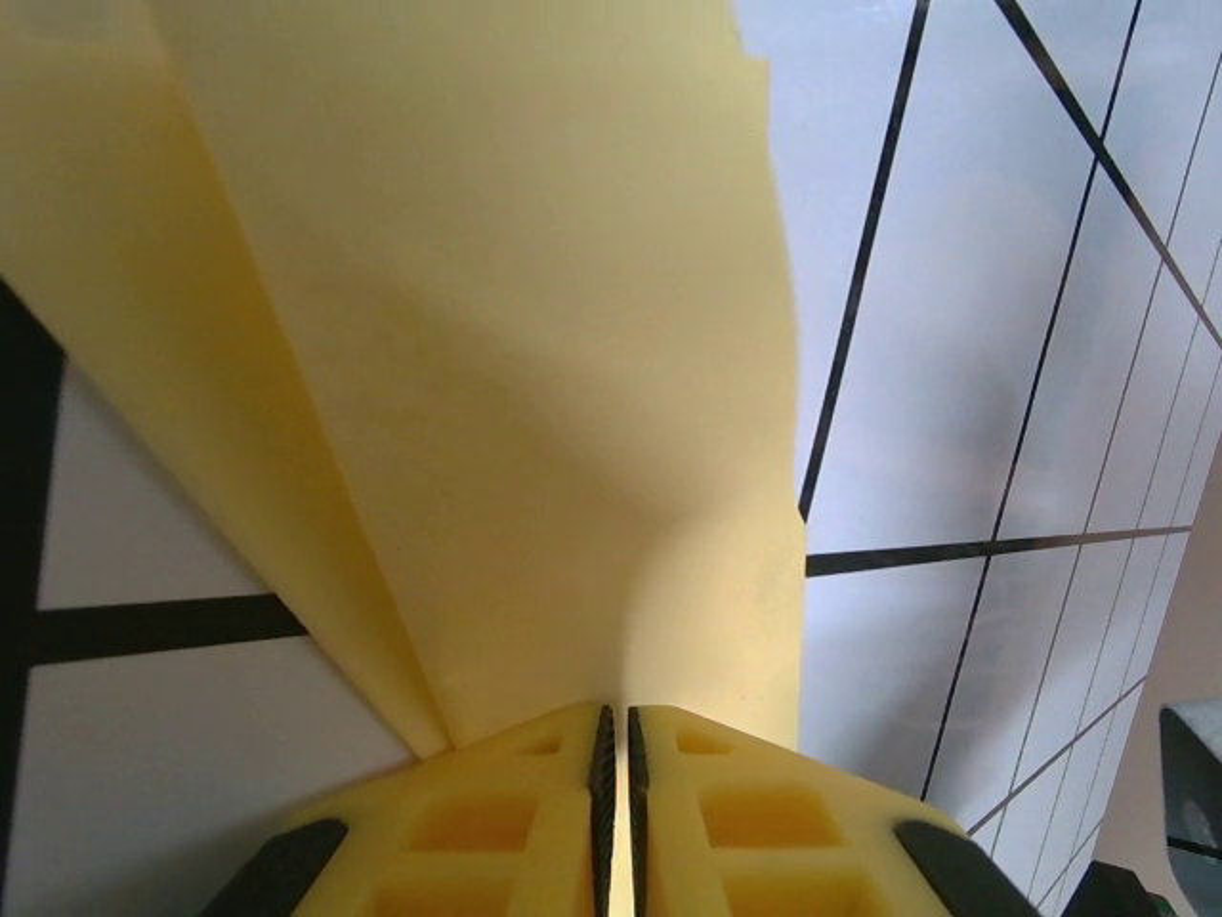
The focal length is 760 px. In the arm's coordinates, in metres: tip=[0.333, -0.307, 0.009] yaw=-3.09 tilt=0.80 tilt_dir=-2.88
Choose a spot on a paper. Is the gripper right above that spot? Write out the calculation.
Paper: at (535, 344)
Spot straight below the gripper: (600, 726)
Error right in the picture ~ -0.008 m
Error up in the picture ~ 0.050 m
Picture right, in the arm's axes = (cos(yaw), sin(yaw)) = (cos(-3.09), sin(-3.09)) = (-0.999, -0.052)
Picture up, in the arm's axes = (-sin(yaw), cos(yaw)) = (0.052, -0.999)
Move = error right * picture right + error up * picture up = -0.008 * (-0.999, -0.052) + 0.050 * (0.052, -0.999) = (0.011, -0.050) m
Target = tip + move = (0.333, -0.307) + (0.011, -0.050) = (0.344, -0.357) m
Distance to move = sqrt(0.011**2 + (-0.050)**2) = 0.051 m
Lined up (within 0.02 m)? 0.051 >= 0.02, so no
